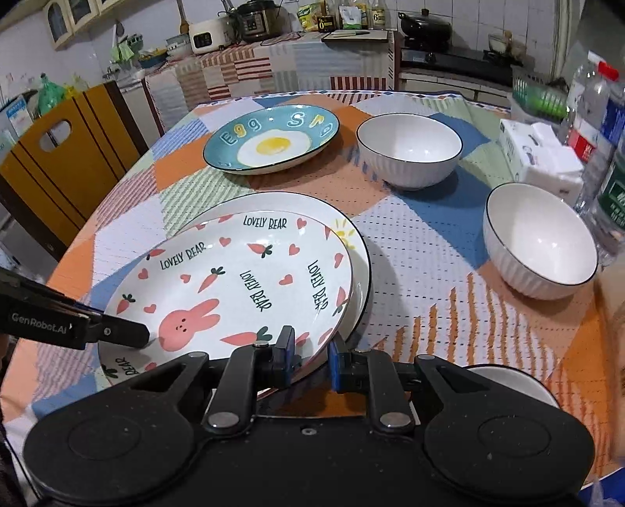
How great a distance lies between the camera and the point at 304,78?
3.659 ft

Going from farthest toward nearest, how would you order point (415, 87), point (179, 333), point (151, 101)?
point (151, 101) > point (415, 87) > point (179, 333)

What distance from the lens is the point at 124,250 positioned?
0.324 meters

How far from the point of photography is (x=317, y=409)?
0.618ft

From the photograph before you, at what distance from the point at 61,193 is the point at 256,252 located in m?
0.586

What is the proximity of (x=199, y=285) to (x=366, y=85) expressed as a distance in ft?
4.064

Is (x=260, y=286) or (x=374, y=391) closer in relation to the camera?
(x=374, y=391)

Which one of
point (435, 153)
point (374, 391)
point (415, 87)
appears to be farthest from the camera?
point (415, 87)

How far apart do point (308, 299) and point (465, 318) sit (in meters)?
0.131

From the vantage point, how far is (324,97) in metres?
0.514

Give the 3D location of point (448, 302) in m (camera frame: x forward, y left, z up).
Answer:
(0.224, -0.117, -0.027)

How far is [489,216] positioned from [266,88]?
1.339 meters

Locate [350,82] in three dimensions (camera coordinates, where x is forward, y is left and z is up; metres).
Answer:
(1.087, -0.185, 0.831)

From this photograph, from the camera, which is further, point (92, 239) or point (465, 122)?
point (465, 122)

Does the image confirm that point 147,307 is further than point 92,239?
No

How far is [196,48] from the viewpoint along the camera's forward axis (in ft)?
3.870

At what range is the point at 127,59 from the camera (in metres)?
1.328

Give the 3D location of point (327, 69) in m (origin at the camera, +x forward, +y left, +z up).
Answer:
(1.059, -0.083, 0.879)

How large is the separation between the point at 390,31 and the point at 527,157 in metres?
1.293

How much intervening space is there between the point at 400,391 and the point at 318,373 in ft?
0.471

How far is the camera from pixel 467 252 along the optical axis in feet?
0.816

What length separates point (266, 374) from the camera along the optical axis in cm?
9.3

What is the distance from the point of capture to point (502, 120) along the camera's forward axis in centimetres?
31.9
